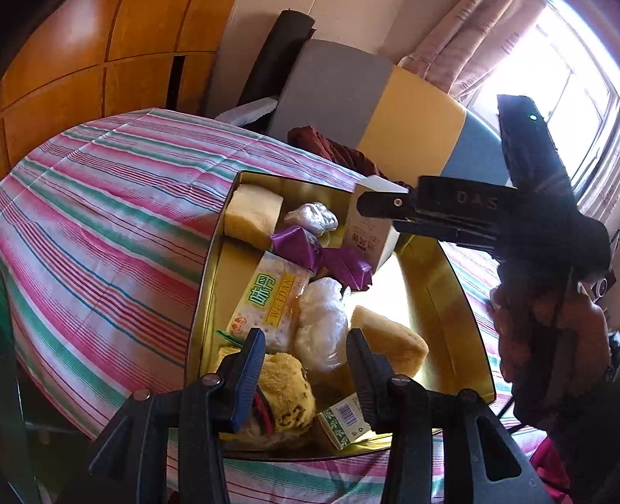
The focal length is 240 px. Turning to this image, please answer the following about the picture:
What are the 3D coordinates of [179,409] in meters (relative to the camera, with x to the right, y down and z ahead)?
(-0.044, 0.053, 0.059)

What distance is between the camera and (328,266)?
0.771ft

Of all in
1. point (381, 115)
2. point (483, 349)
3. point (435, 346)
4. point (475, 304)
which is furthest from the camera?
point (381, 115)

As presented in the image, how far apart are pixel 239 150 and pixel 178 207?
19.7 centimetres

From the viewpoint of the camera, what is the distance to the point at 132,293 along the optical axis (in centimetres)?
17.1

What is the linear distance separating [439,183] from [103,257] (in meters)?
0.290

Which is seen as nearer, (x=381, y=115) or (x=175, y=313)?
(x=175, y=313)

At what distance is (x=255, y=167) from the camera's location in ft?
1.231

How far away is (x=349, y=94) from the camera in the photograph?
2.635 feet

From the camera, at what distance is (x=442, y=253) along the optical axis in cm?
28.6

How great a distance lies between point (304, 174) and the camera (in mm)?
405

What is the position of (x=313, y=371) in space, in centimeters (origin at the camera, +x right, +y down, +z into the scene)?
(0.3, 8.9, 16.4)

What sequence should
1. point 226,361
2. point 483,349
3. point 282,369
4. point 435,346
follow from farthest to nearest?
point 435,346, point 483,349, point 282,369, point 226,361

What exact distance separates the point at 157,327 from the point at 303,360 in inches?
4.83

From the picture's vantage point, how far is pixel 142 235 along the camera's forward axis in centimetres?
21.7

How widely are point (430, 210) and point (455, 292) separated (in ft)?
0.653

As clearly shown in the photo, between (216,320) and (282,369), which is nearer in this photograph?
(282,369)

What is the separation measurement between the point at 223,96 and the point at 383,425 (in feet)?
4.756

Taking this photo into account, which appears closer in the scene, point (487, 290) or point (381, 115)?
point (487, 290)

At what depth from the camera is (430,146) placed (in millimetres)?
850

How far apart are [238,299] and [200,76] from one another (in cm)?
124.5

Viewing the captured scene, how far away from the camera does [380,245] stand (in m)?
0.242

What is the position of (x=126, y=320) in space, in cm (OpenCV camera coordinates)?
(-15.5, 5.4, 15.3)
